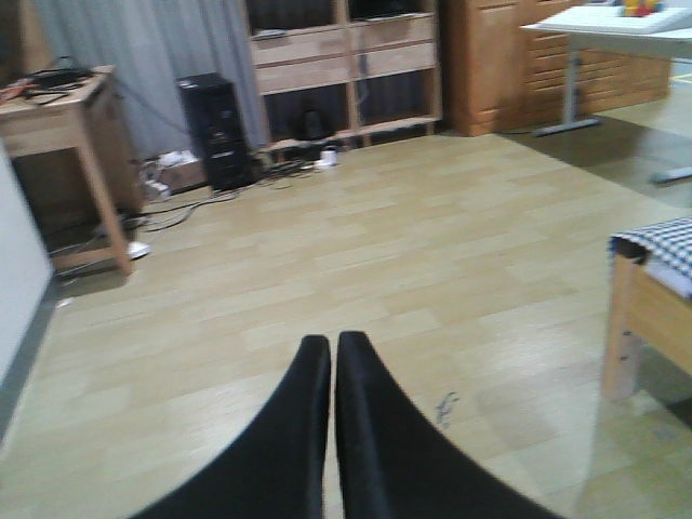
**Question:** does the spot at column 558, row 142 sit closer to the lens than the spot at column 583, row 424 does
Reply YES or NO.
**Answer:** NO

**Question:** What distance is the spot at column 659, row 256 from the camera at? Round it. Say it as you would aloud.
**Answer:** one hundred six centimetres

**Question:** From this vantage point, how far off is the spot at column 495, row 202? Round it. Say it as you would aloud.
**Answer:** two hundred fifty centimetres

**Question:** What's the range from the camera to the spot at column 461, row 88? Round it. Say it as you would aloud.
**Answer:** three hundred forty-seven centimetres

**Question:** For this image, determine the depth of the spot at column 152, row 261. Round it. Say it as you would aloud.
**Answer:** two hundred thirty-four centimetres

